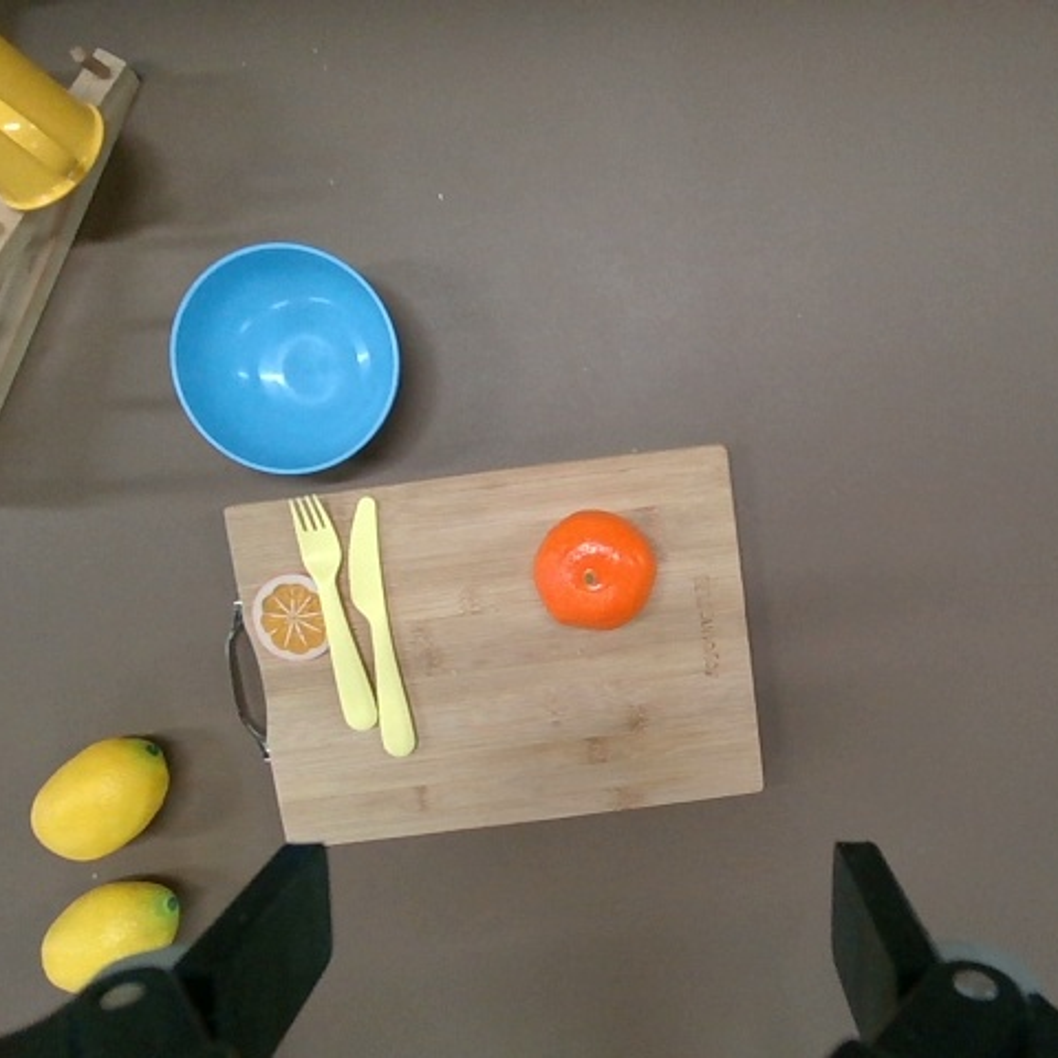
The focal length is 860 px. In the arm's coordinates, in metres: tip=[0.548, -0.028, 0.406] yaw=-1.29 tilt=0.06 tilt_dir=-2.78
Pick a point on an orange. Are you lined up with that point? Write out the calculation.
Orange: pixel (594, 567)
Going straight down, the gripper lands at: (617, 556)
Gap right in the picture ≈ -0.014 m
Gap up in the picture ≈ -0.006 m
Picture right, in the arm's axes = (cos(yaw), sin(yaw)) = (cos(-1.29), sin(-1.29)) = (0.277, -0.961)
Picture up, in the arm's axes = (-sin(yaw), cos(yaw)) = (0.961, 0.277)
Move = gap right × picture right + gap up × picture up = -0.014 × (0.277, -0.961) + (-0.006) × (0.961, 0.277) = (-0.010, 0.012) m
Target = tip + move = (0.548, -0.028) + (-0.010, 0.012) = (0.538, -0.016) m
Distance to move = √((-0.010)² + 0.012²) = 0.016 m
Lined up (within 0.02 m)? 0.016 < 0.02, so yes
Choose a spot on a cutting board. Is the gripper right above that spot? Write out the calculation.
Cutting board: pixel (545, 717)
Going straight down, the gripper lands at: (617, 556)
Gap right in the picture ≈ -0.052 m
Gap up in the picture ≈ -0.118 m
Picture right, in the arm's axes = (cos(yaw), sin(yaw)) = (cos(-1.29), sin(-1.29)) = (0.277, -0.961)
Picture up, in the arm's axes = (-sin(yaw), cos(yaw)) = (0.961, 0.277)
Move = gap right × picture right + gap up × picture up = -0.052 × (0.277, -0.961) + (-0.118) × (0.961, 0.277) = (-0.128, 0.017) m
Target = tip + move = (0.548, -0.028) + (-0.128, 0.017) = (0.420, -0.011) m
Distance to move = √((-0.128)² + 0.017²) = 0.129 m
Lined up (within 0.02 m)? 0.129 ≥ 0.02, so no
